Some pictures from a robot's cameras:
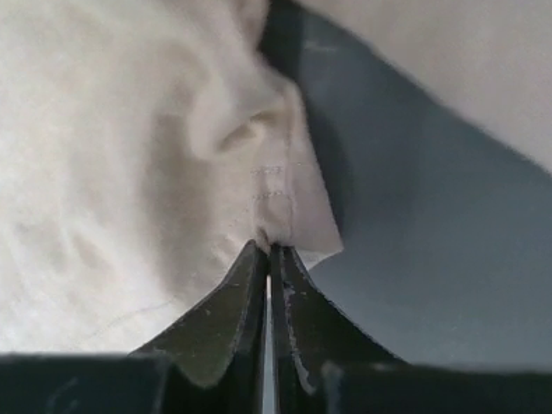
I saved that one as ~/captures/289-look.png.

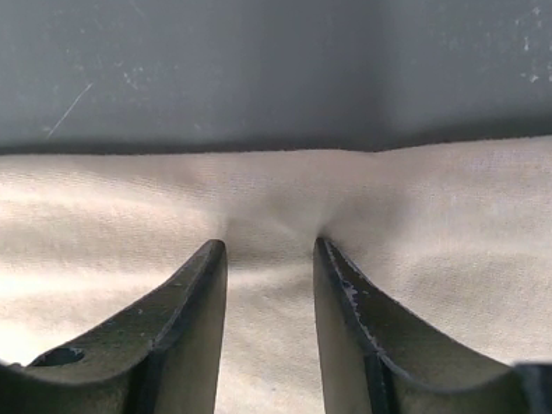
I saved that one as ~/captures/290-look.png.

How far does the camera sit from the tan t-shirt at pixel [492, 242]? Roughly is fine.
~143 mm
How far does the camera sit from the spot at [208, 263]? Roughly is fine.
~123 mm
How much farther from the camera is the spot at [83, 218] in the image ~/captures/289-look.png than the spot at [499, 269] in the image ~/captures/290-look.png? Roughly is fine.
23 mm
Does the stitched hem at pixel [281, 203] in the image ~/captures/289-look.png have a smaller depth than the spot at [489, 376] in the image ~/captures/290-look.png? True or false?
false
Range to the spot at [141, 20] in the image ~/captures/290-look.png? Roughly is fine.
~132 mm
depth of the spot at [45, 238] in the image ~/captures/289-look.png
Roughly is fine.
~181 mm
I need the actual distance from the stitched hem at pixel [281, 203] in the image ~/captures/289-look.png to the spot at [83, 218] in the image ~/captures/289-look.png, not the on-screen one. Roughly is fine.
~66 mm
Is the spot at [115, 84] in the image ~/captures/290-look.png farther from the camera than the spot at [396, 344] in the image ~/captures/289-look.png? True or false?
false
